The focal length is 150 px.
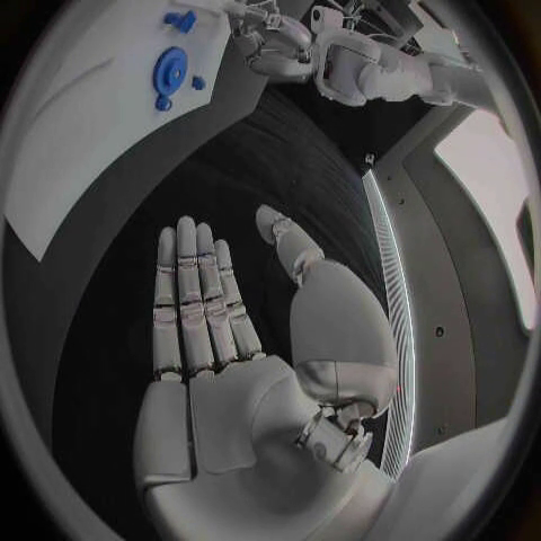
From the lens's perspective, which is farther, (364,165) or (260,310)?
(364,165)

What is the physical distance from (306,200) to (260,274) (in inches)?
25.94

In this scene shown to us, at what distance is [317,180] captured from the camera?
1271 millimetres

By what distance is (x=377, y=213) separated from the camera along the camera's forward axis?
1890mm

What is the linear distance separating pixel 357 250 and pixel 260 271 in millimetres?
1041

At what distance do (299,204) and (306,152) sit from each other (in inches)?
29.92

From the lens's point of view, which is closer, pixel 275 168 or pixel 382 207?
pixel 275 168

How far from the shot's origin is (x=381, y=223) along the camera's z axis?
175.8cm

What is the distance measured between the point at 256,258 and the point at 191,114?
0.523 meters

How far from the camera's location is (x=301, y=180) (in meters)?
1.125

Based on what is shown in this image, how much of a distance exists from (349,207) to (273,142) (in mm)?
984

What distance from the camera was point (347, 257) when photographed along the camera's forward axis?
3.622 feet

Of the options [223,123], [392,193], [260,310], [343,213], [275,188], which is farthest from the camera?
[392,193]

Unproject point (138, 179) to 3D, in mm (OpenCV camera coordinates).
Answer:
(-233, -132, 198)

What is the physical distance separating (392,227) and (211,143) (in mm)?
2255

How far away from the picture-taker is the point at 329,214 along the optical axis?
1.174m

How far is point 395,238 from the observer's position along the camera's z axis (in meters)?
1.543

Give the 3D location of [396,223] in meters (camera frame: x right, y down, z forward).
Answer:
(1.779, -0.515, 1.600)

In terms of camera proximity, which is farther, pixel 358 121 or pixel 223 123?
pixel 358 121

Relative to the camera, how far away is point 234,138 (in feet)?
3.003

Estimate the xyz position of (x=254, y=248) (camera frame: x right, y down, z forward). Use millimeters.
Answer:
(-57, -82, 705)

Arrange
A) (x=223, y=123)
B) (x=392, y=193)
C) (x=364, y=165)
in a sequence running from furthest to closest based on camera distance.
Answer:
(x=364, y=165)
(x=392, y=193)
(x=223, y=123)

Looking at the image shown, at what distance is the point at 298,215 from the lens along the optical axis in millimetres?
951
